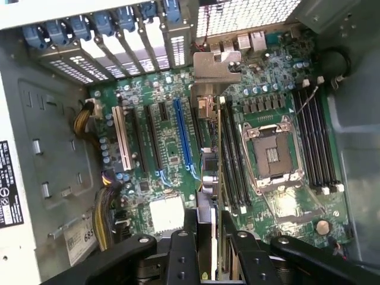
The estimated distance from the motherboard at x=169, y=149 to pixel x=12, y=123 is 0.183 meters.
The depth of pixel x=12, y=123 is 0.178 meters.
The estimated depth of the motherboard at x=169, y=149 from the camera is 0.324 meters.
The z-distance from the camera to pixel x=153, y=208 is 0.319 meters.
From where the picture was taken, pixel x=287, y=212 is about 0.325 meters away.
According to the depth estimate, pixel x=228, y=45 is 0.306 meters from the camera.
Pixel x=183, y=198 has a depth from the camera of 0.324 meters.
